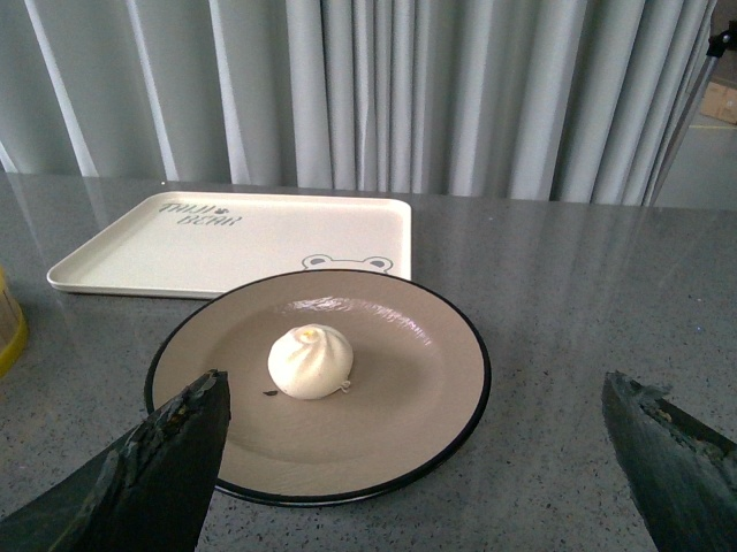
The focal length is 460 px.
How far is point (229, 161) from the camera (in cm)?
73.6
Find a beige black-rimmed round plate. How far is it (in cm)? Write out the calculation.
Position in the image: (359, 443)
Endpoints: (145, 388), (489, 388)
Size in pixels = 489 - 145 = 344 px
Real size ≈ 21.2 cm
Depth = focal length · real size / size in pixels = 460 · 21.2 / 344 = 28.3 cm
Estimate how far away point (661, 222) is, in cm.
62.5
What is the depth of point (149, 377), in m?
0.29
